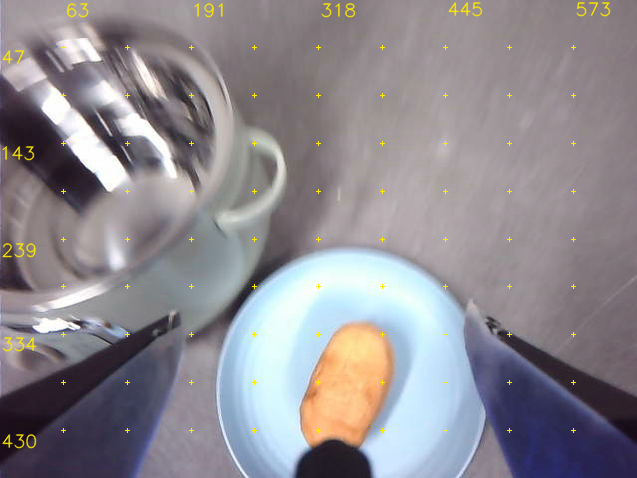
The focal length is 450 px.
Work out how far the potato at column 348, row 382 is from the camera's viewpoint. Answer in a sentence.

The z-distance from the camera to the potato at column 348, row 382 is 11.8 inches.

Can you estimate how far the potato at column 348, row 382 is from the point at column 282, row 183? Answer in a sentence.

The estimated distance from the potato at column 348, row 382 to the point at column 282, row 183 is 5.5 inches.

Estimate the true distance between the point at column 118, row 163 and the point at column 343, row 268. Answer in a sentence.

Taking depth into account, the point at column 118, row 163 and the point at column 343, row 268 are 9.2 inches apart.

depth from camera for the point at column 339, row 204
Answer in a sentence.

The z-distance from the camera to the point at column 339, row 204 is 17.0 inches.

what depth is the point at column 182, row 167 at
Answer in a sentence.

The point at column 182, row 167 appears at a camera distance of 16.6 inches.

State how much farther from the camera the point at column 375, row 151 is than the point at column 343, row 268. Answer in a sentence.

Depth-wise, the point at column 375, row 151 exceeds the point at column 343, row 268 by 2.9 inches.

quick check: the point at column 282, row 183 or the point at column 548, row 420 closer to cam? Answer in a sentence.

Between the point at column 282, row 183 and the point at column 548, row 420, the one that comes first in depth is the point at column 548, row 420.

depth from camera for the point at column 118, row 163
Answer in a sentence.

The point at column 118, row 163 is at a depth of 16.6 inches.

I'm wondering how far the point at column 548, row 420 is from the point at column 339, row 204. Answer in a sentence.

The point at column 548, row 420 lies at a distance from the point at column 339, row 204 of about 14.6 inches.

